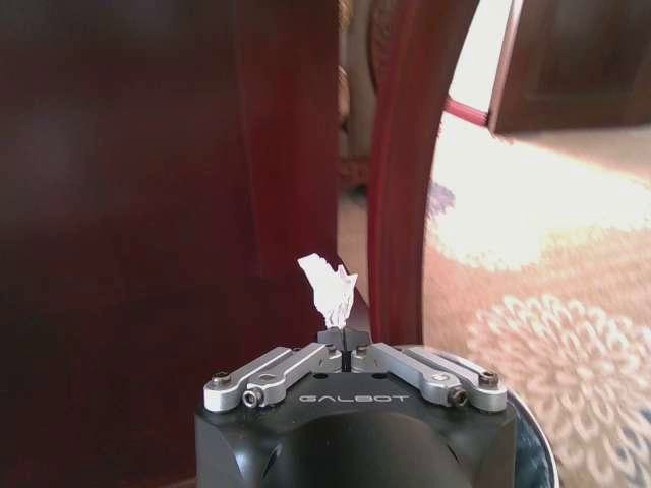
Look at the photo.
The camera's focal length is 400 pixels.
Prompt: What's the depth of point (578, 227) in this frame?
Response: Approximately 1.180 m

Prompt: Which is closer to the camera if you compare point (82, 71) and point (518, 61)?
Response: Point (82, 71)

Prompt: Estimate the distance between the camera and point (647, 385).
Response: Approximately 0.712 m

Prompt: which one is more distant point (617, 224) or point (619, 355)
Response: Point (617, 224)

Prompt: How far would I have to move to get from point (518, 61) to point (647, 385) in a straight line?
Response: Approximately 1.505 m

Prompt: How far apart are point (619, 355) and point (82, 71) in real space, point to point?
Response: Approximately 1.078 m

Prompt: Is point (204, 89) nearer than 0.3 m to the camera or not?
Response: Nope

Prompt: Report the point-to-point distance between point (204, 89) and point (617, 224).
Response: Approximately 1.227 m

